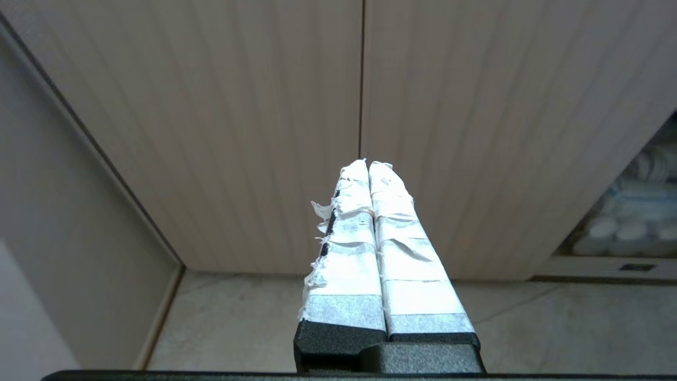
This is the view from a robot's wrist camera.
nearest pick (pixel (x=206, y=38), pixel (x=144, y=320)) = pixel (x=206, y=38)
pixel (x=644, y=161) camera distance (meters) = 0.739
distance from camera to pixel (x=272, y=241) (meters) = 0.748
depth reading for pixel (x=260, y=328) (meters) = 0.823
estimated depth of pixel (x=78, y=95) (meters) = 0.480
lens-to-pixel (x=643, y=41) distance (meters) = 0.385
pixel (x=272, y=241) / pixel (x=206, y=38) distance (meters) = 0.444
